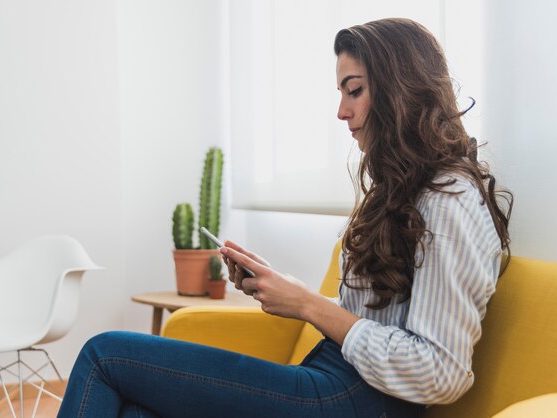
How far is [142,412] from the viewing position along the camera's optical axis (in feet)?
4.53

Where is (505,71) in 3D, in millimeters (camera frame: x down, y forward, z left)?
(-296, 1584, -489)

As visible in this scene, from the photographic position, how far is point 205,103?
3.94 metres

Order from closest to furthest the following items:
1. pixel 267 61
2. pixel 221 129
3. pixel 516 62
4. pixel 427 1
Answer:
pixel 516 62 < pixel 427 1 < pixel 267 61 < pixel 221 129

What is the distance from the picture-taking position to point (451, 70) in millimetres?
1802

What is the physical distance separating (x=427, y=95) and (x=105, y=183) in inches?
100

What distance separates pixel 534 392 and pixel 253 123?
8.25 feet

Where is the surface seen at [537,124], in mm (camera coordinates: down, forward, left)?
(-169, 1468, -517)

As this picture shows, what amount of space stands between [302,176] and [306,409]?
1676mm

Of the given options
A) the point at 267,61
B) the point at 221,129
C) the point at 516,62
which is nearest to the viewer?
the point at 516,62

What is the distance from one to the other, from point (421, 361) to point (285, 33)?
2156 millimetres

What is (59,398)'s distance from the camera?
10.4 ft

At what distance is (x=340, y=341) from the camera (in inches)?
52.3

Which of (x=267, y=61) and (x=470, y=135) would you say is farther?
(x=267, y=61)

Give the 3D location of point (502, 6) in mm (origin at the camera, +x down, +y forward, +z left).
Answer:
(-444, 1610, -491)

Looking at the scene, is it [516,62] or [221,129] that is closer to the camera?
[516,62]

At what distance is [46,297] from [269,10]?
160cm

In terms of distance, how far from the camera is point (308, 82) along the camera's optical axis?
2835 mm

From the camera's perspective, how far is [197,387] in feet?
4.36

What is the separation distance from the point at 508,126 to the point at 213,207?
2.01 m

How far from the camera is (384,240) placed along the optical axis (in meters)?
1.32

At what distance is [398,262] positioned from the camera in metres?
1.30

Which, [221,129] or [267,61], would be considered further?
[221,129]
